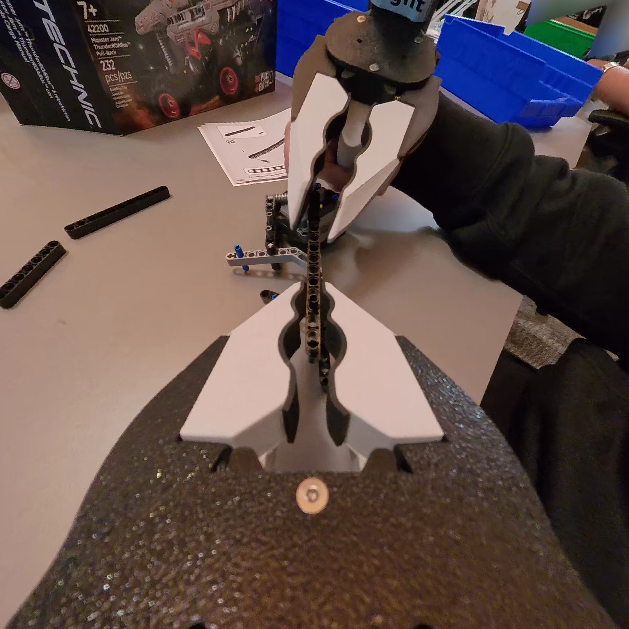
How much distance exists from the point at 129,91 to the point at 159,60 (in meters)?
0.046

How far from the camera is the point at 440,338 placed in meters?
0.212

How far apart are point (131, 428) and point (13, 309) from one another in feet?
0.582

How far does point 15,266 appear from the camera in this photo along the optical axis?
18.1 centimetres

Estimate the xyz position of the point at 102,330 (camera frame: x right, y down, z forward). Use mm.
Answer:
(-135, 10, 168)

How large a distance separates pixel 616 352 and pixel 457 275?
0.165m

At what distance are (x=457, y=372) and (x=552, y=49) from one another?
33.41 inches

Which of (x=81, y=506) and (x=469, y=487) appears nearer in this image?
(x=469, y=487)

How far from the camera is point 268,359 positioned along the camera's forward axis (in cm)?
8.6

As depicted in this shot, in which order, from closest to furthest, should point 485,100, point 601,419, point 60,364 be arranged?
point 60,364 → point 601,419 → point 485,100

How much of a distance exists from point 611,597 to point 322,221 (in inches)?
10.39

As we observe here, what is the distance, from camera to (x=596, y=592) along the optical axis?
5.41 inches

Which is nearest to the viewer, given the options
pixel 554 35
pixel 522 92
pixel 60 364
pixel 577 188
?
pixel 60 364

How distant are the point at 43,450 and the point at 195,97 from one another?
0.388 m

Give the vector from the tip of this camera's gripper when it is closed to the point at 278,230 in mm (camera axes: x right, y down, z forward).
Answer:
(-28, -51, 53)

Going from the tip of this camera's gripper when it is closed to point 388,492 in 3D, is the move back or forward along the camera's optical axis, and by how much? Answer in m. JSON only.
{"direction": "back", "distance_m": 0.102}

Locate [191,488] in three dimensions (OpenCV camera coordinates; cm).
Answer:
(-2.4, 3.4, 5.1)

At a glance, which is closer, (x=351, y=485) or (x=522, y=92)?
(x=351, y=485)

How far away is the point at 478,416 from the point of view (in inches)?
2.72

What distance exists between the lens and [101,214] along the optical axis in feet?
0.693

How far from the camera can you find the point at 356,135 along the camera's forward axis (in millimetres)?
198

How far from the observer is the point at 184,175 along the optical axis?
26.9cm

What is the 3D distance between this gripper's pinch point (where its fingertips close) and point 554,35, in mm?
1612

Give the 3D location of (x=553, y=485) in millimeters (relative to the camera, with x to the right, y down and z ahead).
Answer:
(155, 111, 172)

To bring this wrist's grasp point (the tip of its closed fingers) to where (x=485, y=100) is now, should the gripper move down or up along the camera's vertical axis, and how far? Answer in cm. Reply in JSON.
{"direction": "up", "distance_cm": 43.9}

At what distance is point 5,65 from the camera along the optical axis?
230 millimetres
